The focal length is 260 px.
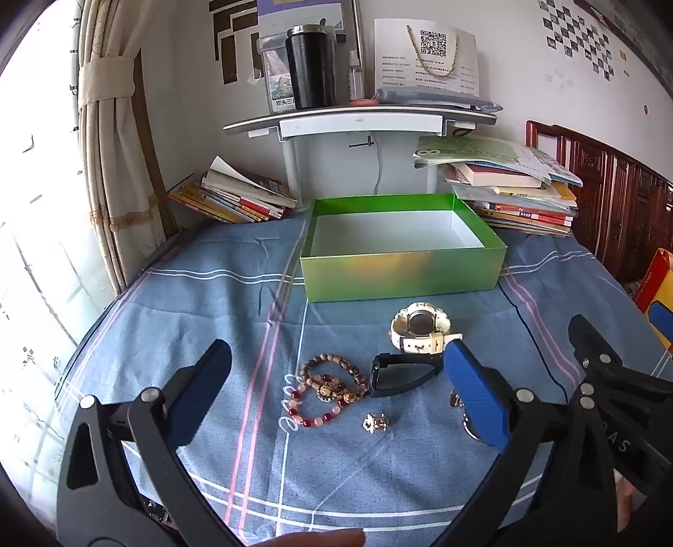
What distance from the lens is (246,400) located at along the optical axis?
0.752 ft

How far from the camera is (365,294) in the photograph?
0.338 meters

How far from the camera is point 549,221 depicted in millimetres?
418

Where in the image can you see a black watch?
(400, 375)

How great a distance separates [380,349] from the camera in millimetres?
275

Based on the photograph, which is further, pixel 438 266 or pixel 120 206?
pixel 120 206

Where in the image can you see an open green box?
(400,269)

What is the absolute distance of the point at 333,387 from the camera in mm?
232

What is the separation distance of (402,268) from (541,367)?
0.217 metres

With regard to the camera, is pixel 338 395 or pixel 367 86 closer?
pixel 338 395

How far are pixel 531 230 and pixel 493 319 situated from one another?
0.983 feet

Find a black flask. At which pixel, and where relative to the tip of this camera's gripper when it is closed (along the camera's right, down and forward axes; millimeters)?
[311,67], offset (-39, -354, 193)

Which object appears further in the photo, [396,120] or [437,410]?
[396,120]

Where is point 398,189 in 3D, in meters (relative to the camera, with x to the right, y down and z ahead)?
(0.172, -0.214, 0.679)

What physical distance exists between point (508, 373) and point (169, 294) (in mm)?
513

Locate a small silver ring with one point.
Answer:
[375, 422]

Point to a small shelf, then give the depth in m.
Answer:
(358,118), 0.329 m

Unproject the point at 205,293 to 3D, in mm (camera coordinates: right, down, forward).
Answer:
(-213, 42, 385)

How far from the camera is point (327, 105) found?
0.372 metres

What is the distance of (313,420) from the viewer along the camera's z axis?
0.686 feet

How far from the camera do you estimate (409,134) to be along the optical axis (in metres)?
0.586

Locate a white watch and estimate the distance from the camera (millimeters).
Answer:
(421, 328), 273 millimeters

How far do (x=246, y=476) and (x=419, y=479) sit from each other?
0.485 feet
